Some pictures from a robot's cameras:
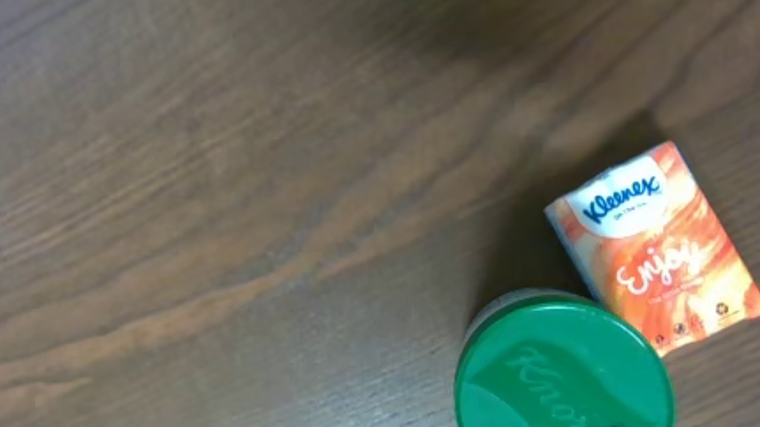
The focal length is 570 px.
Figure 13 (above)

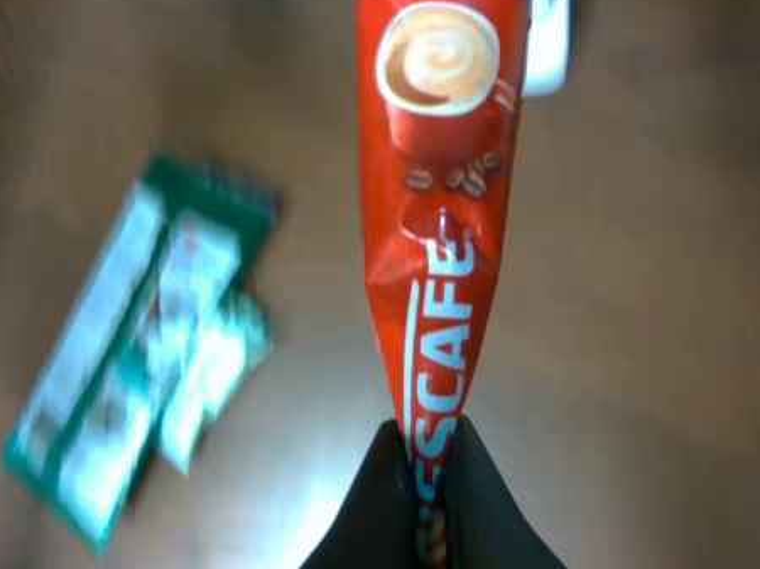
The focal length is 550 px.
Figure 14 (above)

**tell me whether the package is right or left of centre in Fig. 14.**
Left.

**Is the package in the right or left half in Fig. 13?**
Right.

